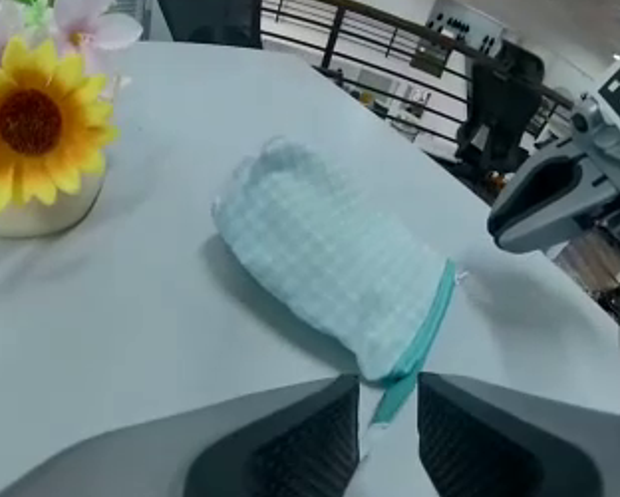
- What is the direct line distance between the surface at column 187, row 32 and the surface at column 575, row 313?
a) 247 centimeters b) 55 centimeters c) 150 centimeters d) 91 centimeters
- c
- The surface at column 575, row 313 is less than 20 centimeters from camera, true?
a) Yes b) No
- b
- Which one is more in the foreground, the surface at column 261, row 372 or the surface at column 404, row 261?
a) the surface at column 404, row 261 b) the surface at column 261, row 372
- b
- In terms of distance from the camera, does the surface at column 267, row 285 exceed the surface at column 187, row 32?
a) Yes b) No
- b
